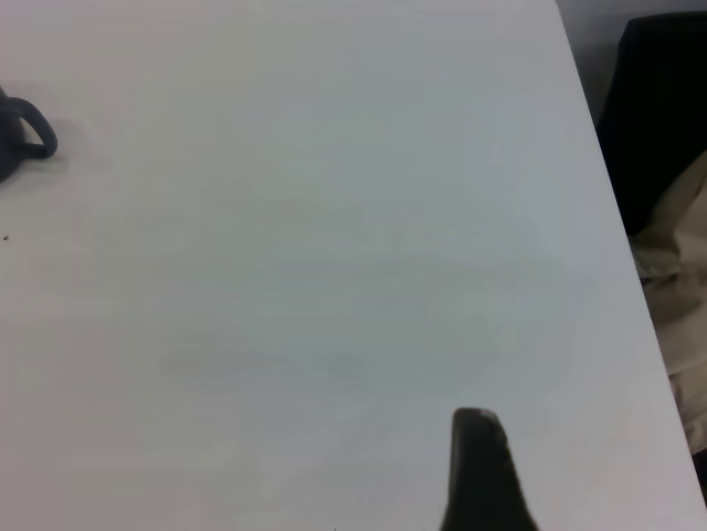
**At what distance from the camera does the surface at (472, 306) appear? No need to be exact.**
Roughly 52 centimeters.

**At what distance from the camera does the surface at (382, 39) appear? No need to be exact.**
Roughly 66 centimeters.

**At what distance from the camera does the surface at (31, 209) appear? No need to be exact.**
Roughly 55 centimeters.

